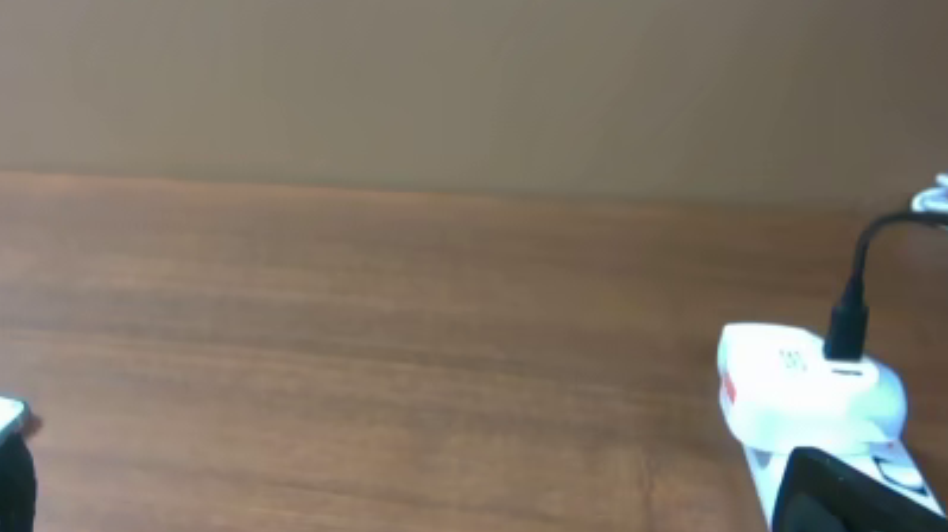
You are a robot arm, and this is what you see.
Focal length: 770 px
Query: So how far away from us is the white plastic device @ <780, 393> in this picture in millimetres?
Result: About 320mm.
